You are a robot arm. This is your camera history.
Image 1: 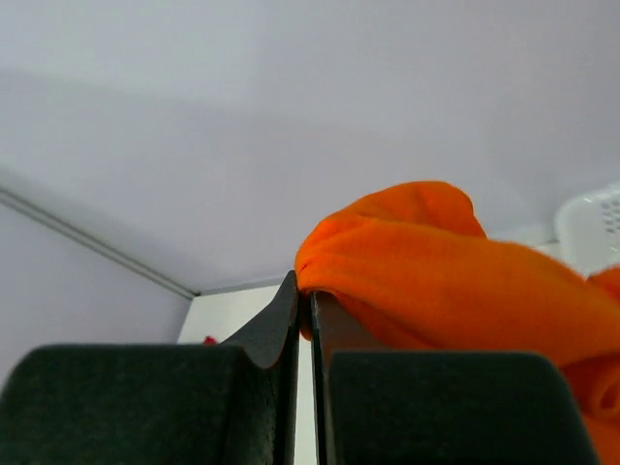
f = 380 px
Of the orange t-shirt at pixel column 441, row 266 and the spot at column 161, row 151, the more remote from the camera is the spot at column 161, row 151.
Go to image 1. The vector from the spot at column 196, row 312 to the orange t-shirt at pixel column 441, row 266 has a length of 99 centimeters.
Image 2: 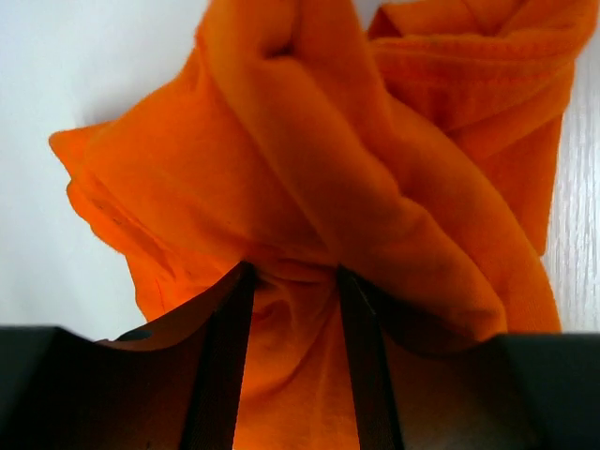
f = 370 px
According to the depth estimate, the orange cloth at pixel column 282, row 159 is 12 centimeters from the camera.
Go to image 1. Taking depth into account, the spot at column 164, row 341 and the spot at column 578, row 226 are 97 centimeters apart.
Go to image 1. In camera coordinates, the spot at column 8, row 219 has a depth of 80 centimeters.
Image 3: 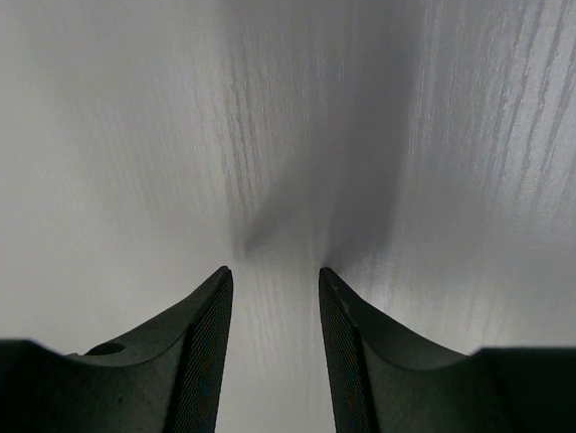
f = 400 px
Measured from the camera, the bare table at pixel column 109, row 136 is 14 centimeters away.
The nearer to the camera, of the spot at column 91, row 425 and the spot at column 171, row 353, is the spot at column 91, row 425.
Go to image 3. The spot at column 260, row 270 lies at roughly 16 centimeters from the camera.
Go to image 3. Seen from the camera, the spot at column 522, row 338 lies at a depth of 14 centimeters.
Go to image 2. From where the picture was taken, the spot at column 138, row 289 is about 20 centimeters away.
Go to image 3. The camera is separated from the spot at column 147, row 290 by 18 centimeters.
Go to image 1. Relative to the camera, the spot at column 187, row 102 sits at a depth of 49 centimeters.
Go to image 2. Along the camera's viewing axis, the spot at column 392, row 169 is 11 centimeters out.
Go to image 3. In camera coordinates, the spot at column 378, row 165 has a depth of 12 centimeters.
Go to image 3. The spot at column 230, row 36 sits 11 centimeters from the camera.
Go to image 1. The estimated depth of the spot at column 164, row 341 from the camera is 102 centimeters.
